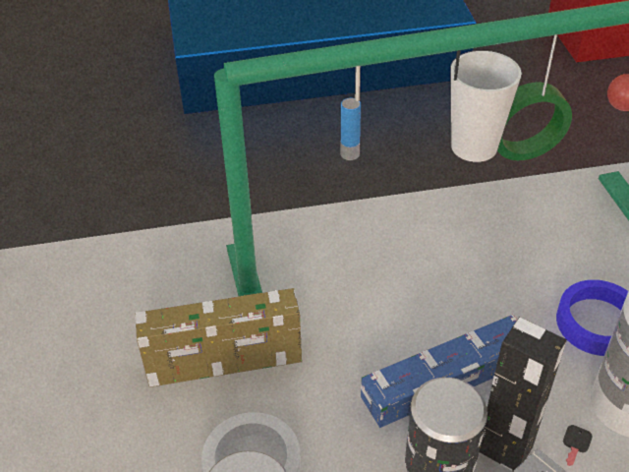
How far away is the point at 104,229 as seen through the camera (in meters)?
2.256

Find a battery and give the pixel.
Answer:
(350, 129)

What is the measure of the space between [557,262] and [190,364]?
491 millimetres

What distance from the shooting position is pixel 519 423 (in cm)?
85.0

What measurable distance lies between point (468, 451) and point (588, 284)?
326 mm

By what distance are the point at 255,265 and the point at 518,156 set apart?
34.4 cm

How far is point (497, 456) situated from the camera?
0.909 m

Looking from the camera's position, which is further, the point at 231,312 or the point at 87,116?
the point at 87,116

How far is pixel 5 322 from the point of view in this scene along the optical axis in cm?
106.3

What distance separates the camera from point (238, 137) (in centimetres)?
89.8

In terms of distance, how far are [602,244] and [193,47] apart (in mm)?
1621

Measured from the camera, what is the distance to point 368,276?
1105mm

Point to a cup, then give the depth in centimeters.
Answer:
(481, 106), 93.1 centimeters

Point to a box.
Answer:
(439,361)

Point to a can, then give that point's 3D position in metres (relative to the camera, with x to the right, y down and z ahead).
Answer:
(445, 427), at (0.125, 0.183, 0.823)

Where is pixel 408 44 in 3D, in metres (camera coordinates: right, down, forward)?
(0.095, -0.194, 0.872)

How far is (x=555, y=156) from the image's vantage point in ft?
7.976

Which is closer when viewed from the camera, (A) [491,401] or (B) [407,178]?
(A) [491,401]

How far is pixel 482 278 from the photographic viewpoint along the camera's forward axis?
3.609 ft

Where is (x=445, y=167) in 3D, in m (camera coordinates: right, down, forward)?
(0.367, -0.191, 2.406)

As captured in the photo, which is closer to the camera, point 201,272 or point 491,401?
point 491,401
